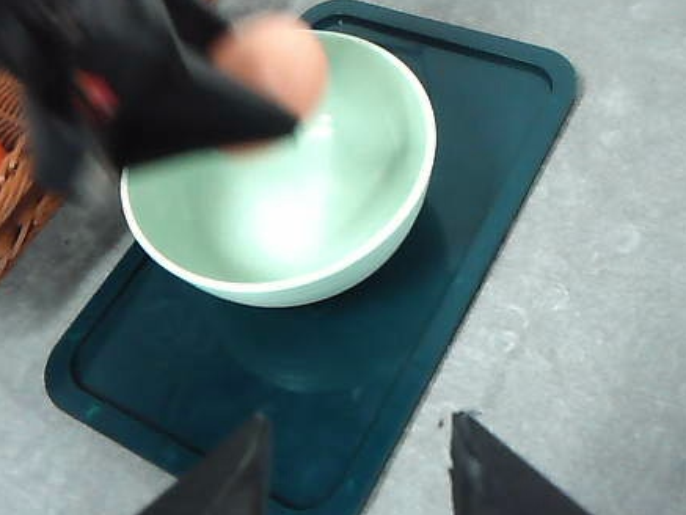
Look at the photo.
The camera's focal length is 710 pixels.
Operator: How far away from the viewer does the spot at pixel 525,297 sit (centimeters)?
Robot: ~31.1 centimeters
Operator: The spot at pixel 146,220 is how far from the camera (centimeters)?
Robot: ~29.8 centimeters
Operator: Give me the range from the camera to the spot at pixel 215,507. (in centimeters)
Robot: ~9.0 centimeters
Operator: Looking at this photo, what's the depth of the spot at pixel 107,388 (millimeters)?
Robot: ~324 millimeters
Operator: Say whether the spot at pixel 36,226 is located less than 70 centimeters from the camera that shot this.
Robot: yes
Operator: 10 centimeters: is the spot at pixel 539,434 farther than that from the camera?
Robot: yes
